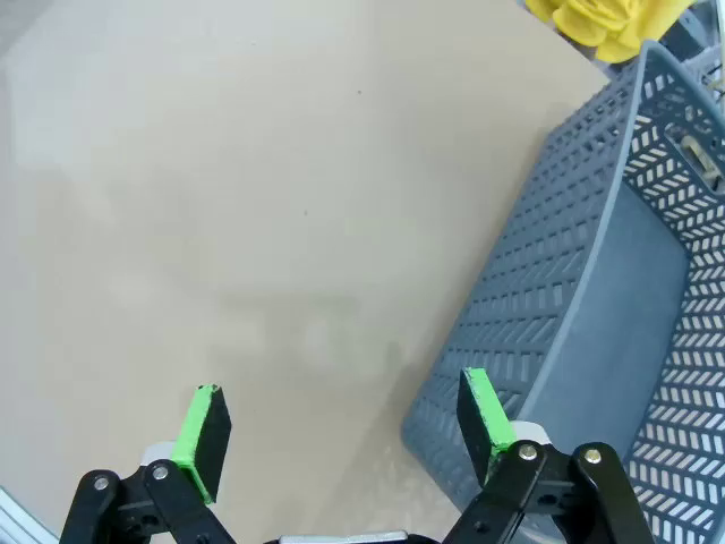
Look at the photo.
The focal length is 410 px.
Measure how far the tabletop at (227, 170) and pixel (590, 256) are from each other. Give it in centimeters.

21.1 centimeters

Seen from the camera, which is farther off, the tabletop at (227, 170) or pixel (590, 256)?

the tabletop at (227, 170)

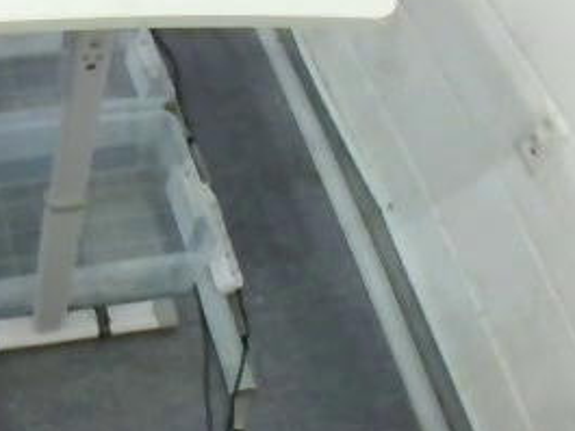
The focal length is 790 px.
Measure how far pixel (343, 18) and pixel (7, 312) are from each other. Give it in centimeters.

92.1 centimeters

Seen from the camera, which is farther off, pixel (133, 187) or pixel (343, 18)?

pixel (133, 187)

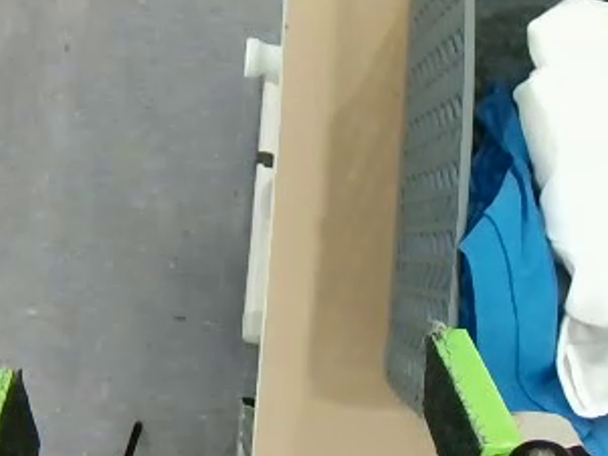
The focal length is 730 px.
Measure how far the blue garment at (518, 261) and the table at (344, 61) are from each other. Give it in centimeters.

19.4 centimeters

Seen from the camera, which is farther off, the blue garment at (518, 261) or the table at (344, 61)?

the table

